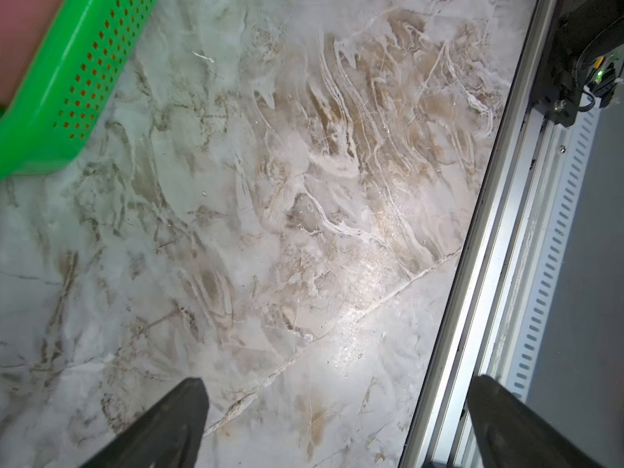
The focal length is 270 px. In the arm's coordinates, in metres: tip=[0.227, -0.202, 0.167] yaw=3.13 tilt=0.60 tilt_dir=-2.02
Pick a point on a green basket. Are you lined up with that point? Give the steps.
Green basket: at (29, 138)
Spot straight below the gripper: (293, 307)
Error right in the image: about -0.161 m
Error up in the image: about 0.109 m
Image right, in the arm's axes = (cos(yaw), sin(yaw)) = (cos(3.13), sin(3.13)) = (-1.000, 0.012)
Image up, in the arm's axes = (-sin(yaw), cos(yaw)) = (-0.012, -1.000)
Move = error right * image right + error up * image up = -0.161 * (-1.000, 0.012) + 0.109 * (-0.012, -1.000) = (0.160, -0.111) m
New position = tip + move = (0.227, -0.202) + (0.160, -0.111) = (0.387, -0.313) m
Length of the move = sqrt(0.160^2 + (-0.111)^2) = 0.195 m
Lined up (within 0.02 m)? 0.195 >= 0.02, so no
